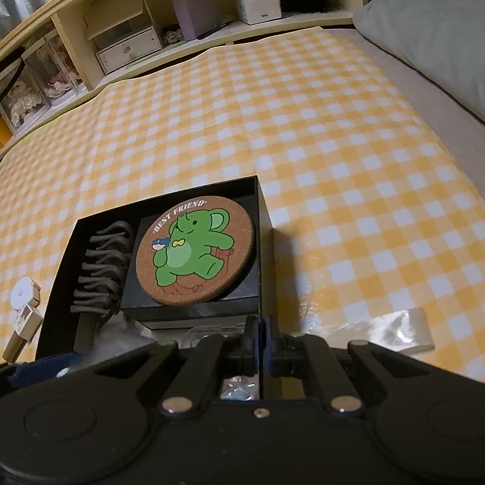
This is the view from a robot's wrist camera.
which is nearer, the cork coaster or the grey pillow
The cork coaster.

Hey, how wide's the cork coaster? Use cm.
9.8 centimetres.

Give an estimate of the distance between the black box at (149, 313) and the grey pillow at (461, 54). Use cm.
52.7 centimetres.

